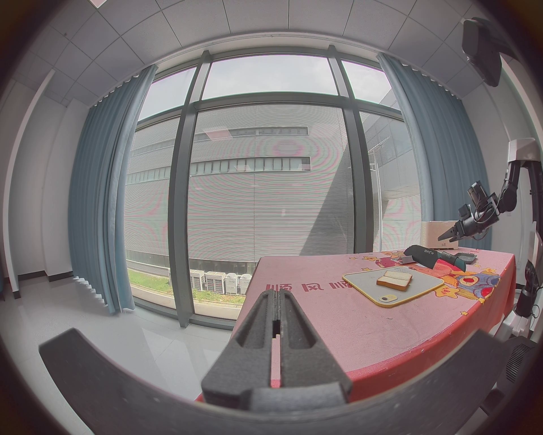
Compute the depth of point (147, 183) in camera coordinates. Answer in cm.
It's roughly 114.0 cm from the lens.
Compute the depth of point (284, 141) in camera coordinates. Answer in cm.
It's roughly 112.6 cm from the lens.
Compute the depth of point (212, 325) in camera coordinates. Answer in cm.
It's roughly 99.2 cm from the lens.
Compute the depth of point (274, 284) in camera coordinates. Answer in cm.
It's roughly 37.2 cm from the lens.
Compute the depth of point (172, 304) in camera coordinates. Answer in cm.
It's roughly 111.1 cm from the lens.
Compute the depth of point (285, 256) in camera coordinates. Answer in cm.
It's roughly 66.6 cm from the lens.
